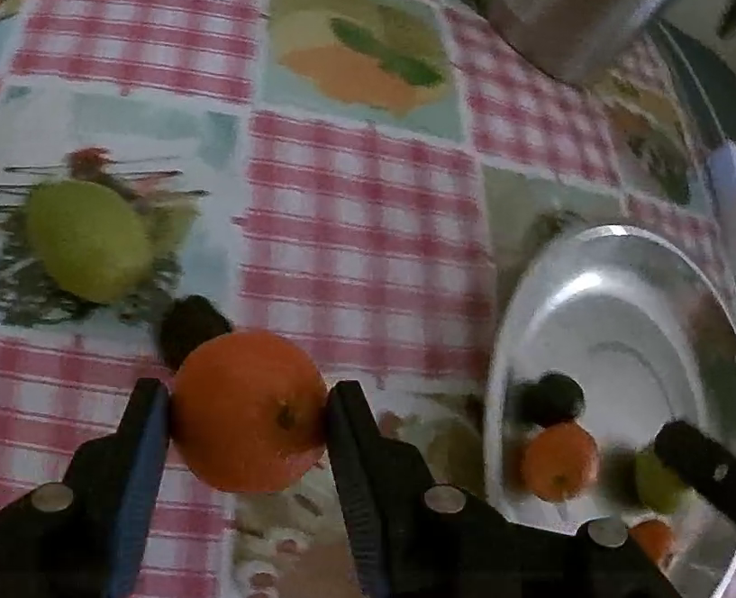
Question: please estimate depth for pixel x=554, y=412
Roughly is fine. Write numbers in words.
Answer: Twenty-four centimetres

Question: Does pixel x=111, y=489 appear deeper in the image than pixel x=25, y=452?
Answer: No

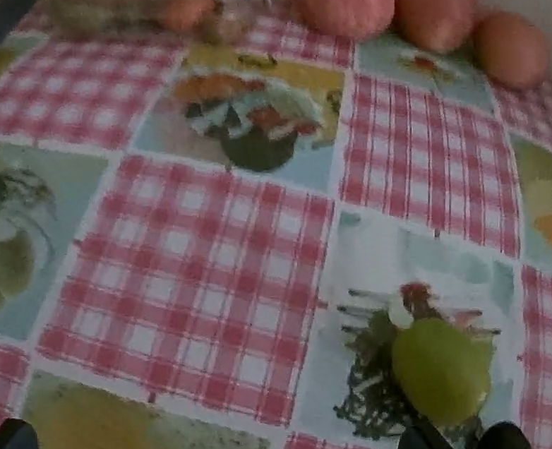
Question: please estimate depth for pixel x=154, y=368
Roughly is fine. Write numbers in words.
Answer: Eighteen centimetres

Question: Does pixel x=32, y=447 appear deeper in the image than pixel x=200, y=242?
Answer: No

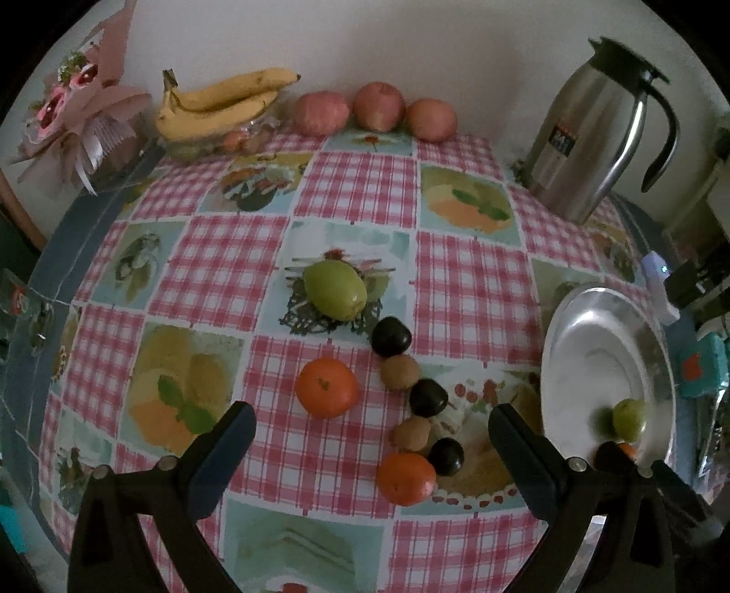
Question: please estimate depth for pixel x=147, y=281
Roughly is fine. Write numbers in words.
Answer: Twenty-two centimetres

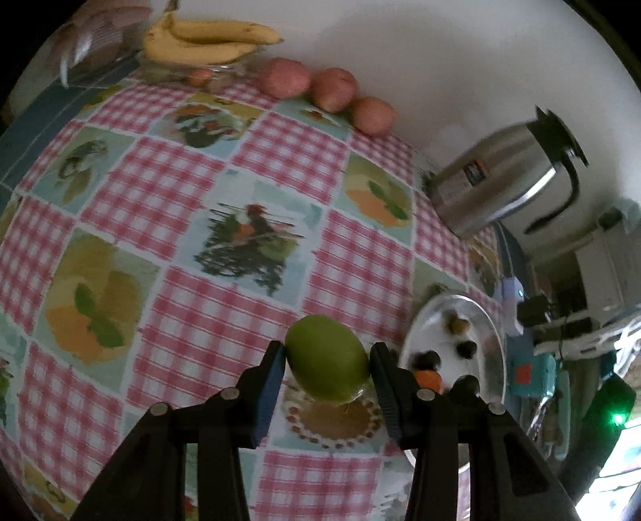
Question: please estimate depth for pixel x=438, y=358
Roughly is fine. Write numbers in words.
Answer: Twenty-four centimetres

